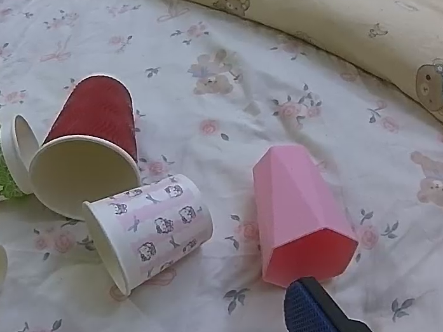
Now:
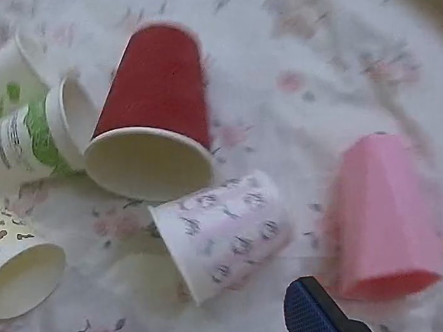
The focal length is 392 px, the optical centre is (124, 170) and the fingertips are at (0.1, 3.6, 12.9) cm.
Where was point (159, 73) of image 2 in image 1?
[96, 107]
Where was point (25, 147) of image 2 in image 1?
out of view
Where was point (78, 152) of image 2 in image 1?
[25, 169]
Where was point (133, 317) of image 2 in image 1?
[69, 319]
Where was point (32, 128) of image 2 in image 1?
out of view
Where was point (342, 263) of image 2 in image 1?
[262, 258]
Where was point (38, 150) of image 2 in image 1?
out of view
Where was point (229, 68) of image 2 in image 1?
[156, 120]
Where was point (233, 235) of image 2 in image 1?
[157, 216]
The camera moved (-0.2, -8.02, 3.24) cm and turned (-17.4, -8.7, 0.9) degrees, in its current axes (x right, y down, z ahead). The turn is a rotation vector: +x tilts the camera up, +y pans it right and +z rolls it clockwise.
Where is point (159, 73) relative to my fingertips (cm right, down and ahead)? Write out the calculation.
In image 1: (96, 107)
Lens distortion: small
Without the rotation = (96, 107) rotated by (17.4, 8.7, -0.9) degrees = (154, -26)
Shift in y = -26 − 73 = -99 px
Pixels from centre = -26 − 170 = -196 px
Depth = (focal length × move down − pixels from centre × move ahead) ÷ shift = (392 × (-8.02) − (-196) × 3.24) ÷ (-99) = (-3143.84 − (-635.04)) ÷ (-99) = -2508.8 ÷ (-99) = 25.3 cm
Right of the camera = (x − centre x) × depth ÷ focal length = (159 − 124) × 25.3 ÷ 392 = 2.3 cm
Down from the camera = (y − centre y) × depth ÷ focal length = (73 − 170) × 25.3 ÷ 392 = -6.3 cm
Offset = (right, down, depth) − fingertips = (2.3, -6.3, 25.3) − (0.1, 3.6, 12.9) = (2.2, -9.9, 12.4) cm
Between the fingers? no
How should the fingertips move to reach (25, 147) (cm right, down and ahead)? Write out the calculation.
In image 1: out of view, so can't triangulate
Depth ≈ 27.9 cm
Right of the camera ≈ -7.2 cm
Down from the camera ≈ -1.6 cm
Offset = (right, down, depth) − fingertips = (-7.2, -1.6, 27.9) − (0.1, 3.6, 12.9) = (-7.3, -5.2, 15.0) cm
Between the fingers? no
